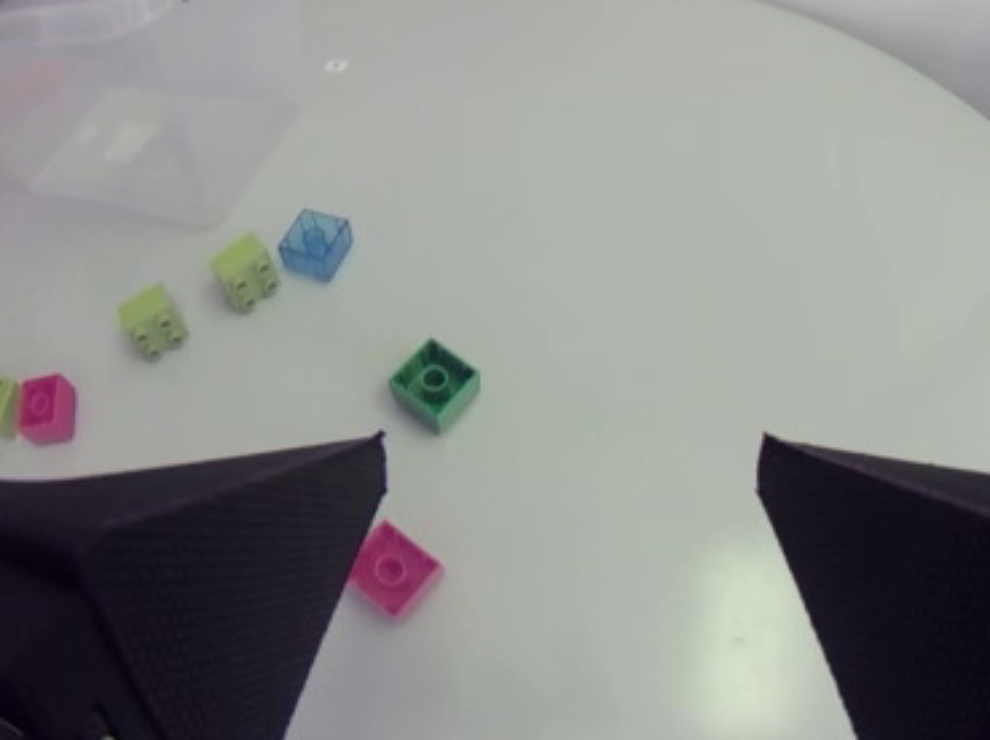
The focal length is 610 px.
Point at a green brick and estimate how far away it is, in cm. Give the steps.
Location: (435, 382)
Edges: (408, 413), (461, 360)
Size in pixels = sqrt((461 - 408)^2 + (413 - 360)^2) = 75 px
True size ≈ 3.7 cm
Depth = focal length * true size / size in pixels = 610 * 3.7 / 75 = 30.1 cm
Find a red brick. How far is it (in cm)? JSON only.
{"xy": [393, 567], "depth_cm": 23.0}
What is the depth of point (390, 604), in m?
0.22
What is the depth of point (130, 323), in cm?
26.1
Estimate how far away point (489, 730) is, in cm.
20.7
